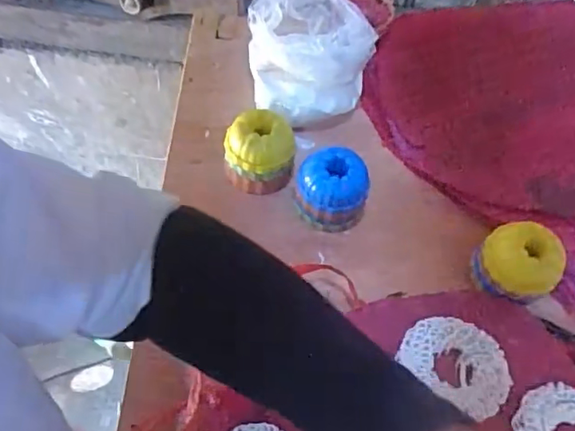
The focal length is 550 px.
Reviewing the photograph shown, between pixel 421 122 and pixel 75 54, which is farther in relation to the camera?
pixel 75 54

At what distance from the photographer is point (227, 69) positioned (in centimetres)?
58.1

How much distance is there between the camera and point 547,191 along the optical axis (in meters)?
0.497

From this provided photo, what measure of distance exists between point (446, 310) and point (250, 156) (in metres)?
0.202

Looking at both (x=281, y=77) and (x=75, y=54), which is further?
(x=75, y=54)

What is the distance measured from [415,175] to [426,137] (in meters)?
0.046

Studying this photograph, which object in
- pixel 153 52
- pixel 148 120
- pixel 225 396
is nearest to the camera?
pixel 225 396

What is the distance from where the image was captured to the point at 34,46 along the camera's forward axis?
83.3 centimetres

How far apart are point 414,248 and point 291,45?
0.210 m

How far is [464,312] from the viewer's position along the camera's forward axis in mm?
445

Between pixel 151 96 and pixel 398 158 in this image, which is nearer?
pixel 398 158

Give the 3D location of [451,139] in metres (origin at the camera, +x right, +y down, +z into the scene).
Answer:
(0.156, -0.073, 0.538)

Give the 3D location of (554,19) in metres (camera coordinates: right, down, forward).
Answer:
(0.297, -0.218, 0.636)

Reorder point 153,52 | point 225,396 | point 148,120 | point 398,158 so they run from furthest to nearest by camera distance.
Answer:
point 148,120, point 153,52, point 398,158, point 225,396

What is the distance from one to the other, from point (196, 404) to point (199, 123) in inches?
10.92

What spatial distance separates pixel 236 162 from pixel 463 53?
0.287 meters

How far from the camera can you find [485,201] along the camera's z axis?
503 mm

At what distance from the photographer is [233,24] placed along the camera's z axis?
61.0 centimetres

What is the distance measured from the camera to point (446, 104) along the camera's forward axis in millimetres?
559

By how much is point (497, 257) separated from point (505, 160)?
119mm

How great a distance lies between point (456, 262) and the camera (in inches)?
18.80

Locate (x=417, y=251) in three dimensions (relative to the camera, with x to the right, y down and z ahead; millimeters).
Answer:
(112, 31, 483)

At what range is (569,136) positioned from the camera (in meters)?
0.532
